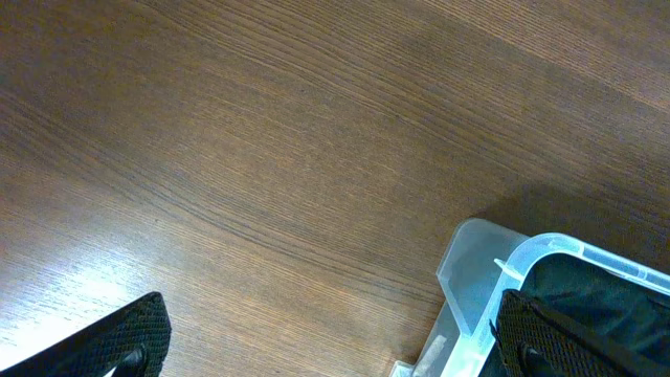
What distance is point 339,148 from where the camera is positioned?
32.6 cm

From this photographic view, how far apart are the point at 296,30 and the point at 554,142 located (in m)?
0.266

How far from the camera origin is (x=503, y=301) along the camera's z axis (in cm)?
9.3

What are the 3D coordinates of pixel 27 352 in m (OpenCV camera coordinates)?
(-0.329, 0.174, 0.359)

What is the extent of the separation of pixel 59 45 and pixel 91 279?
0.229 meters

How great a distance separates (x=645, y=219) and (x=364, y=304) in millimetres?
292

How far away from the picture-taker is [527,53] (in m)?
0.312

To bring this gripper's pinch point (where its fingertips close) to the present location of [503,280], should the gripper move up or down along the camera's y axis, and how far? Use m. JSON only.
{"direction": "down", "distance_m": 0.021}

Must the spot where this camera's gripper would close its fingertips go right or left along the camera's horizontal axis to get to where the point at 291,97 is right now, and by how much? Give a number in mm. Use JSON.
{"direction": "left", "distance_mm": 41}

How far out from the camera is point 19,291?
0.349 meters

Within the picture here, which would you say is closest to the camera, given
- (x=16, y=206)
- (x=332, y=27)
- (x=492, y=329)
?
(x=492, y=329)

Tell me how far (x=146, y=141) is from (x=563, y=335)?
13.86 inches

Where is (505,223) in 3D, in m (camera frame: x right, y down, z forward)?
(0.167, 0.034, 0.336)

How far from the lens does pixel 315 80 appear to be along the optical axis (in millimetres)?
316

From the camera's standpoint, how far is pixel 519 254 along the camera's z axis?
0.200 m

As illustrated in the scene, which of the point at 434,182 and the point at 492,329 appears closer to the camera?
the point at 492,329

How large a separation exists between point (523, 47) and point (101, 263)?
18.24 inches

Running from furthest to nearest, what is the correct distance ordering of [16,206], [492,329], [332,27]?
1. [16,206]
2. [332,27]
3. [492,329]

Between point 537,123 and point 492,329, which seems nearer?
point 492,329

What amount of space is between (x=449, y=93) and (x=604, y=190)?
182 mm

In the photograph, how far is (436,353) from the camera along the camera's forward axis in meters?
0.344

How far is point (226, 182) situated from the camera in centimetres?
33.1

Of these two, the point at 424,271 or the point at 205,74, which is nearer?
the point at 205,74

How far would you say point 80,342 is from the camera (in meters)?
0.065

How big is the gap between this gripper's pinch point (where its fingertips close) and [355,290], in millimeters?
261

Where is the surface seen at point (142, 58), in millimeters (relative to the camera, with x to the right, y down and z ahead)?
(-180, -122, 314)

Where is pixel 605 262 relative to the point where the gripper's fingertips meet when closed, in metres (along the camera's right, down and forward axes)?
(0.161, 0.010, 0.105)
